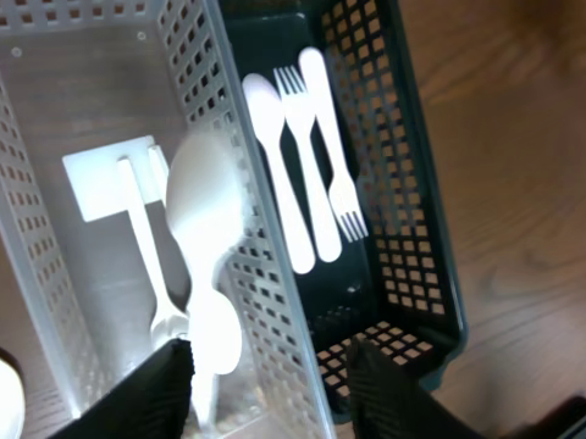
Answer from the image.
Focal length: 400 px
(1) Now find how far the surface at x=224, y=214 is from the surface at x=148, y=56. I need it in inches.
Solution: 5.2 inches
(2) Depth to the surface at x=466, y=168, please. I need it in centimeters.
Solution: 40.9 centimeters
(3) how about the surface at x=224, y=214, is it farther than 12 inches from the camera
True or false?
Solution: false
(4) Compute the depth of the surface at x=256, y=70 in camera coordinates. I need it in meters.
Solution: 0.302 meters
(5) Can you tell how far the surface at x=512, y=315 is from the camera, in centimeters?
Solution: 44.1 centimeters
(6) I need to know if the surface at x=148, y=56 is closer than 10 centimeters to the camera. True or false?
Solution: false
